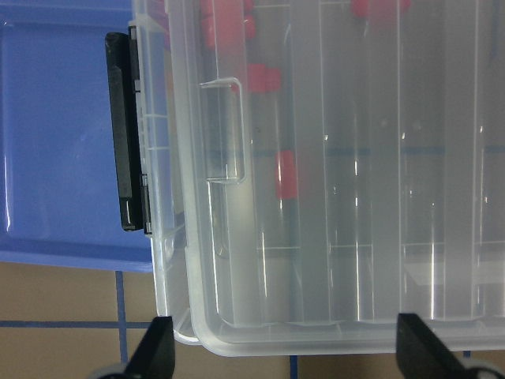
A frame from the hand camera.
Prompt: Can you tell how far the blue tray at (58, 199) is from the camera? Roughly is fine. Tell me briefly.
Response: Approximately 19 in.

Prompt: By how much, and which way, is the blue tray off to the side of the gripper? Roughly is fine. Tell me briefly.
Response: Should be 11 in to the left.

